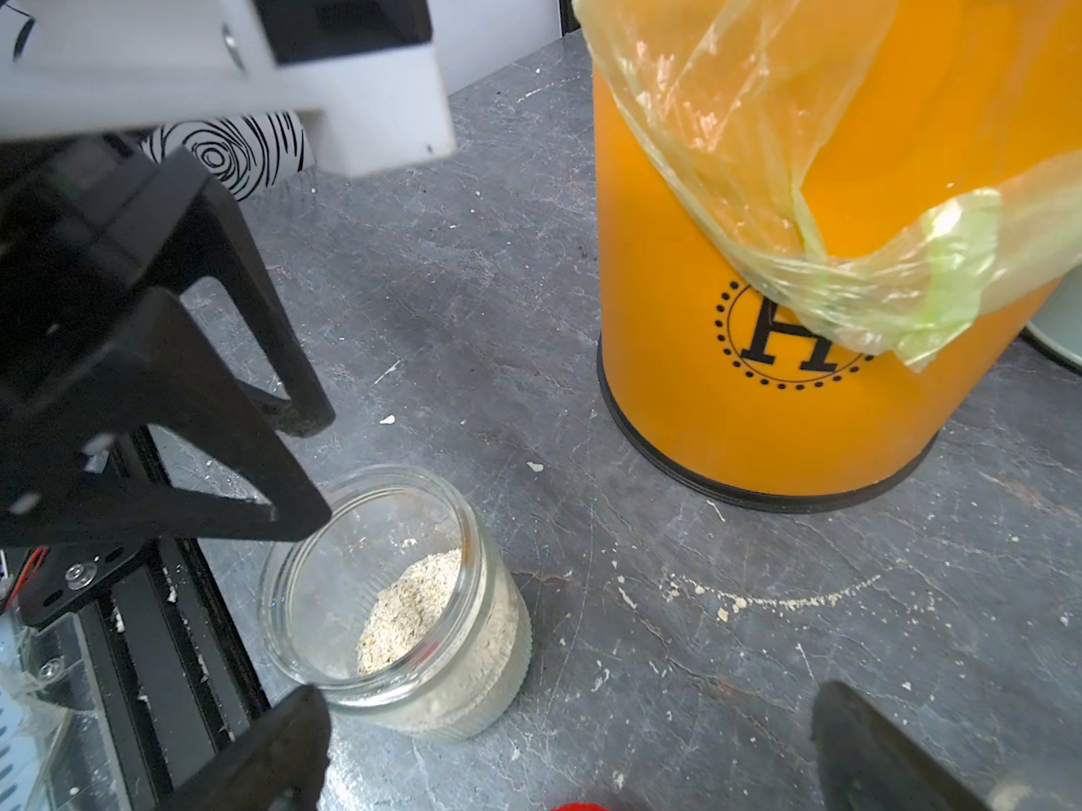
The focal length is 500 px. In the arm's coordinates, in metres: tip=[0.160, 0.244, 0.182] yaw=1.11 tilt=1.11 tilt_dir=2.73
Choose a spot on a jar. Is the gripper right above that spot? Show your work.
Jar: at (403, 520)
Going straight down, the gripper lands at: (617, 777)
Gap right in the picture ≈ -0.074 m
Gap up in the picture ≈ 0.070 m
Picture right, in the arm's axes = (cos(yaw), sin(yaw)) = (cos(1.11), sin(1.11)) = (0.445, 0.896)
Picture up, in the arm's axes = (-sin(yaw), cos(yaw)) = (-0.896, 0.445)
Move = gap right × picture right + gap up × picture up = -0.074 × (0.445, 0.896) + 0.070 × (-0.896, 0.445) = (-0.096, -0.035) m
Target = tip + move = (0.160, 0.244) + (-0.096, -0.035) = (0.064, 0.209) m
Length of the move = √((-0.096)² + (-0.035)²) = 0.102 m
Lined up (within 0.02 m)? 0.102 ≥ 0.02, so no
